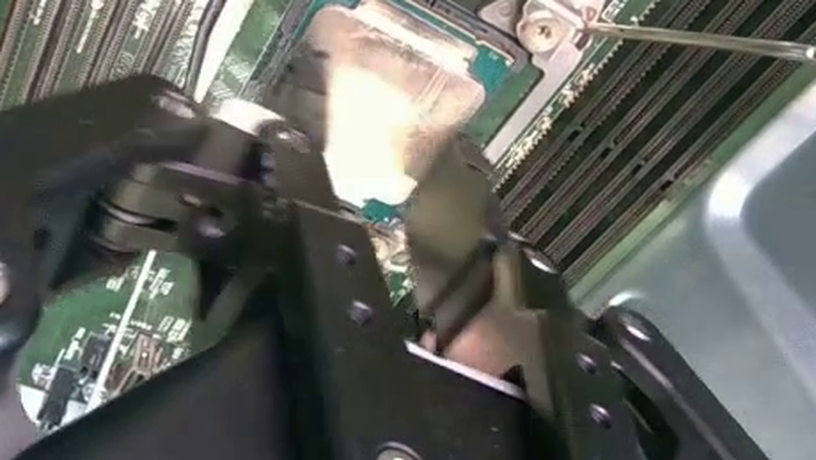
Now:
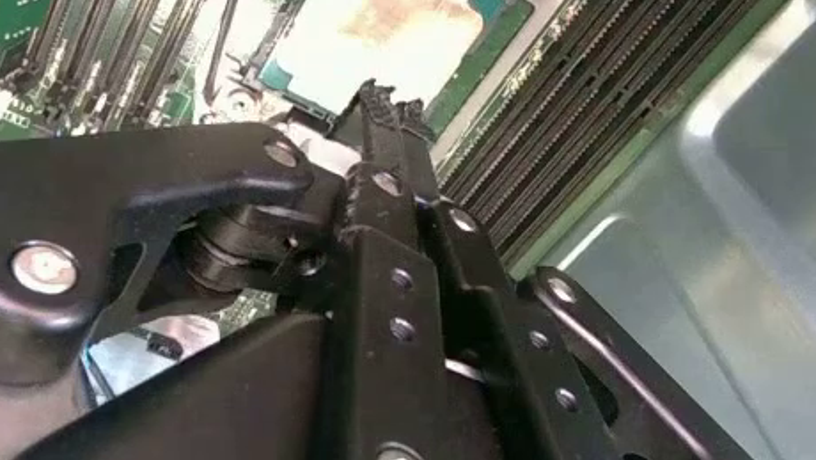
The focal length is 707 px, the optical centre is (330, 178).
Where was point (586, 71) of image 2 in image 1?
[601, 142]
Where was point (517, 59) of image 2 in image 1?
[522, 127]
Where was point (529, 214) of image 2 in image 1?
hidden
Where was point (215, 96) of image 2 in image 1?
hidden
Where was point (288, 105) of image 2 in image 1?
hidden
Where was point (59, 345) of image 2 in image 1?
on the gripper
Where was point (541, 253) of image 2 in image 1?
hidden
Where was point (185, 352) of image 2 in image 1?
hidden
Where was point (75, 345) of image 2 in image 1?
on the gripper
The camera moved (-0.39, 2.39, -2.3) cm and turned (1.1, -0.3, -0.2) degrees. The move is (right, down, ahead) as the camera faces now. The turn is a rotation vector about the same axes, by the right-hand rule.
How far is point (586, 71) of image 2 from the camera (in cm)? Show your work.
Match in image 1: (601, 142)
Lens distortion: small
With the camera's turn undone = (601, 142) rotated by (-1.1, 0.3, 0.2) degrees = (605, 156)
Parallax in y = 156 - 71 = 85 px
Pixels from centre = 156 - 178 = -22 px
Depth = (focal length * move down - pixels from centre * move ahead) / parallax = (707 * 2.39 - (-22) * (-2.3)) / 85 = (1689.73 - 50.6) / 85 = 1639.13 / 85 = 19.3 cm
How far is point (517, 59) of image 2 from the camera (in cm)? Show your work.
Match in image 1: (522, 127)
Lens distortion: small
With the camera's turn undone = (522, 127) rotated by (-1.1, 0.3, 0.2) degrees = (526, 141)
Parallax in y = 141 - 59 = 82 px
Pixels from centre = 141 - 178 = -37 px
Depth = (focal length * move down - pixels from centre * move ahead) / parallax = (707 * 2.39 - (-37) * (-2.3)) / 82 = (1689.73 - 85.1) / 82 = 1604.63 / 82 = 19.6 cm
